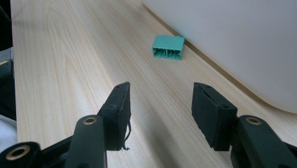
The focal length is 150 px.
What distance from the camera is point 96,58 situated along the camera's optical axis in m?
0.186

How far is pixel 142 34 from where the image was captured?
19.7 cm

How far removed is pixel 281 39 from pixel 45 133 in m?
0.192

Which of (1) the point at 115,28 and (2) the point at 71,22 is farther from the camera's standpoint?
(2) the point at 71,22

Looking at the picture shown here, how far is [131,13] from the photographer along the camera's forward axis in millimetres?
228

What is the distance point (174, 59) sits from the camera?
0.167 m

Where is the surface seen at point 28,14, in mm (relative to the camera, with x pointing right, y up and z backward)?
(-219, 127, -276)

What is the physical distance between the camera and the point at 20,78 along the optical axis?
0.616 feet

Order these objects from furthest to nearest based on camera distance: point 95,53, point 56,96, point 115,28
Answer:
point 115,28, point 95,53, point 56,96

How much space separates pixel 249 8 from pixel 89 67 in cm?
15.9

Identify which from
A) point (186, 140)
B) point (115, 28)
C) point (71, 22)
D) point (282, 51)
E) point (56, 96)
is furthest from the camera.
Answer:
point (71, 22)

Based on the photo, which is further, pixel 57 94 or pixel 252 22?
pixel 57 94

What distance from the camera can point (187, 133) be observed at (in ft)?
0.403

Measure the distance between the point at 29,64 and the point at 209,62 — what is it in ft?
0.736

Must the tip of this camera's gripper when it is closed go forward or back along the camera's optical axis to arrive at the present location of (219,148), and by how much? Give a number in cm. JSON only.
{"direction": "back", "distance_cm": 4.5}

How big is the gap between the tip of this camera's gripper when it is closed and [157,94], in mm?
34

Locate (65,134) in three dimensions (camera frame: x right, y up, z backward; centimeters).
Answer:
(-7.5, -4.6, -13.8)

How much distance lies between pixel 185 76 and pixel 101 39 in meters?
0.125

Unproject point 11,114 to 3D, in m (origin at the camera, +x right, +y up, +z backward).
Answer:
(-0.213, -0.049, -0.235)

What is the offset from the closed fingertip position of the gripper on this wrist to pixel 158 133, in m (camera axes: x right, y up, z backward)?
(-0.001, -0.035, -0.014)

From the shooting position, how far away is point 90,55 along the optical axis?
0.191 m

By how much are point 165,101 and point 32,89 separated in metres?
0.154

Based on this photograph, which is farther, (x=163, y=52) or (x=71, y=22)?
(x=71, y=22)

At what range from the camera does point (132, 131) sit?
0.131m

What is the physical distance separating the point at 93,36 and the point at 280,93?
8.32 inches

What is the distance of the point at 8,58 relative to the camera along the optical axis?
127.3cm

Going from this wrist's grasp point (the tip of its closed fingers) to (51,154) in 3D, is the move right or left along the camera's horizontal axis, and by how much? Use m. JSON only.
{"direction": "left", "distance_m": 0.048}
